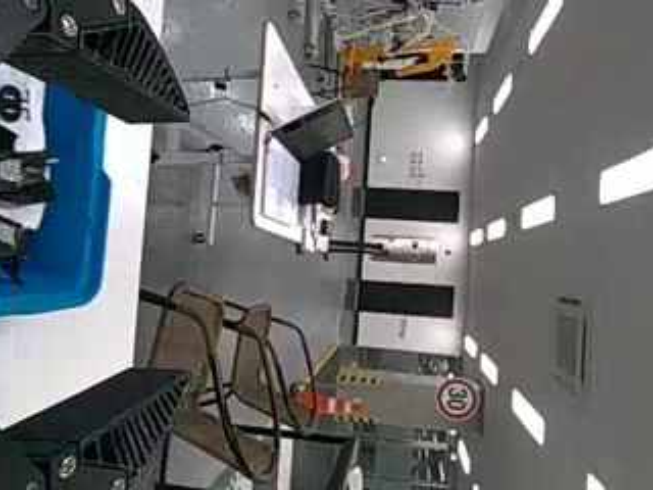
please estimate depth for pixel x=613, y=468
313.6 cm
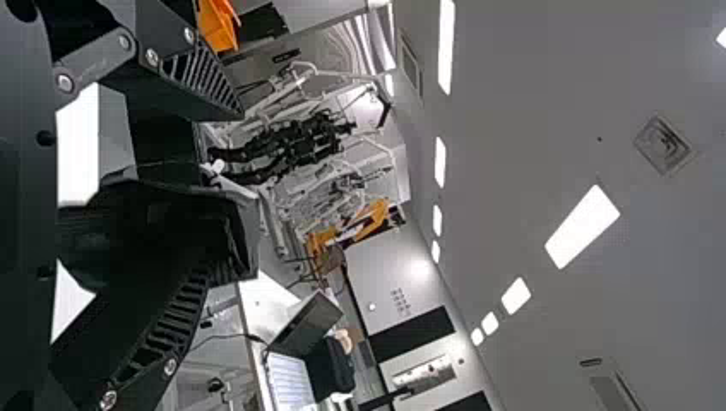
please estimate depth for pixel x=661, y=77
184.9 cm
